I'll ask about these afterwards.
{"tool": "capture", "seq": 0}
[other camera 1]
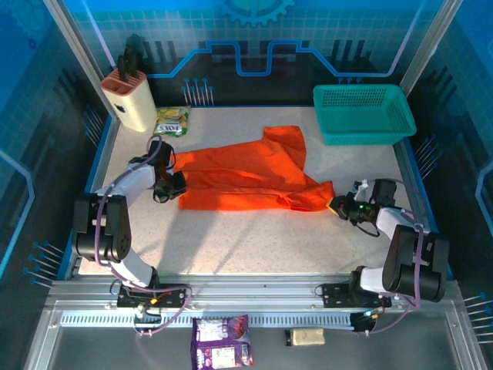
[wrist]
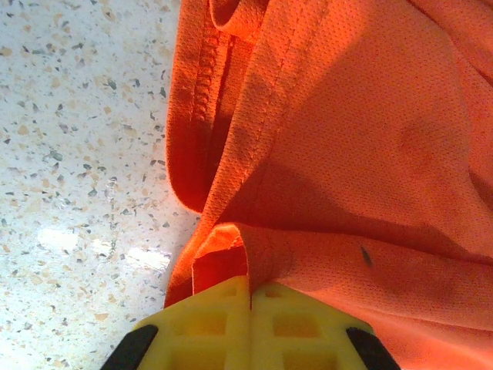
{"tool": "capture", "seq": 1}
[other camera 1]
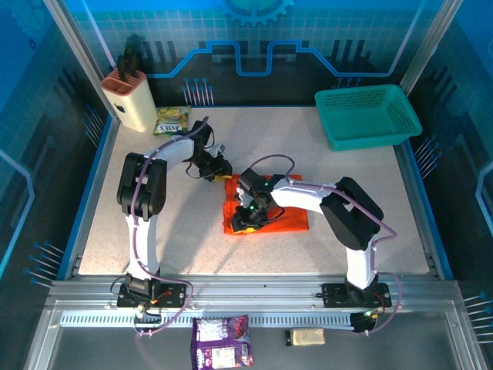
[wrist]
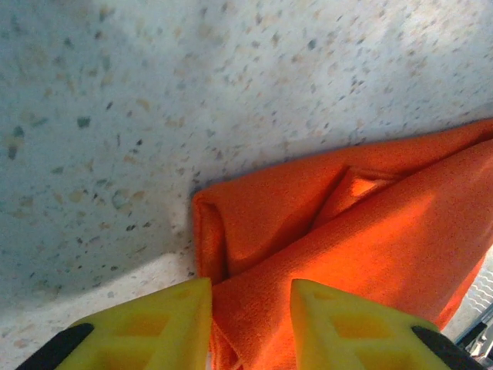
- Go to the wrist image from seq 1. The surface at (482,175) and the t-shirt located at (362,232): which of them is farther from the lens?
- The surface at (482,175).
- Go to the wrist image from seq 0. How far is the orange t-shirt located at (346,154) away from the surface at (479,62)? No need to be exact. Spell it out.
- Three inches.
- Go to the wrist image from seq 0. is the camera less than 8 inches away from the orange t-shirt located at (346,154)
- Yes.
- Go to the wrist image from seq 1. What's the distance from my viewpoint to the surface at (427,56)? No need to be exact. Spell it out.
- Five inches.
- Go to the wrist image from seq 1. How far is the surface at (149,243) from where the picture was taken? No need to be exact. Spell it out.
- Four inches.
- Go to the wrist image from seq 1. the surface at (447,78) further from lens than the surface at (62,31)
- Yes.
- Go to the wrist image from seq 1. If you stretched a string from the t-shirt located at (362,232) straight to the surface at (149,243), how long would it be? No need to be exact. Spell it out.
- Three inches.
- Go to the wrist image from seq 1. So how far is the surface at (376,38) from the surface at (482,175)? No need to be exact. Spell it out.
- Five inches.
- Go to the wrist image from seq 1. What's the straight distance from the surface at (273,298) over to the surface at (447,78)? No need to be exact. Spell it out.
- Six inches.
